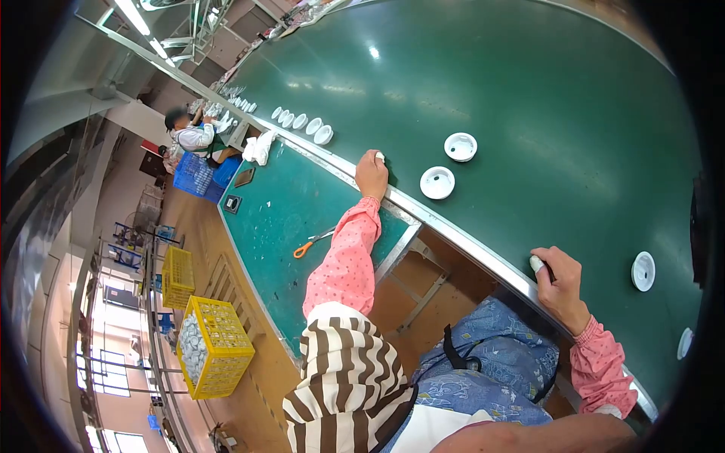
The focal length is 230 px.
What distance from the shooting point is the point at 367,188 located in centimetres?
50.9

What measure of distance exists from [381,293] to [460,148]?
851 mm

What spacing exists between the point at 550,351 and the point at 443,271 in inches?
27.11

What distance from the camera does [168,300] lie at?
2.539m

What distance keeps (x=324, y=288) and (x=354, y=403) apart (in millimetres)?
182

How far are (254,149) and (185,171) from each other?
1807 mm

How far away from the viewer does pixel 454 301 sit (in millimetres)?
1015

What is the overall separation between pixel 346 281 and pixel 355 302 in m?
0.042

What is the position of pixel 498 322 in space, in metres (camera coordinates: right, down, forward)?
(0.346, 0.223, 0.454)

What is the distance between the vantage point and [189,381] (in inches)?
56.26

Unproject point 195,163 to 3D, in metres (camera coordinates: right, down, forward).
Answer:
(-1.832, -0.772, 2.110)

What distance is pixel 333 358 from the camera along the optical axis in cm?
23.9

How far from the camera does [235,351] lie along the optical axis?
4.508 ft

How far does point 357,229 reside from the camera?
44.0 centimetres

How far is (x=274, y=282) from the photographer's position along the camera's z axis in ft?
2.224

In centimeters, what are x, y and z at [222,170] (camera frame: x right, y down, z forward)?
(-122.6, -55.2, 183.8)

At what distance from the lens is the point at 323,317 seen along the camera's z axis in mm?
299

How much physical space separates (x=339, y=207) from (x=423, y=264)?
671 mm
